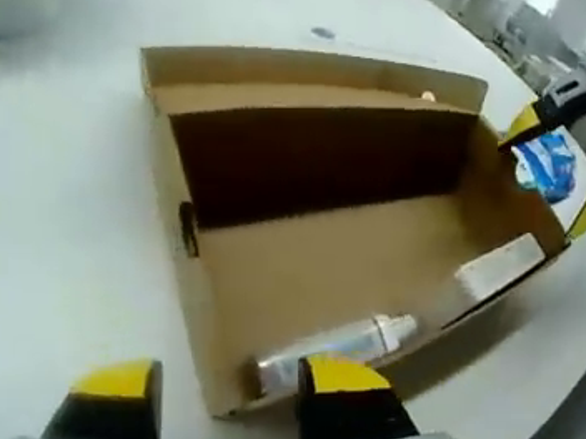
The depth of the spot at pixel (493, 318) is 0.277 m.
When the flat white carton at (500, 270) and the open cardboard shoe box at (352, 258) are compared by camera distance, the farther is the open cardboard shoe box.
The picture puts the tube at (338, 343) at a depth of 0.194 m.
In this image, the depth of the spot at pixel (273, 369) is roughly 0.175 m.
The spot at pixel (392, 65) is at a depth of 0.402 m.
The distance between the lens and the spot at pixel (285, 187) is 0.268 m.
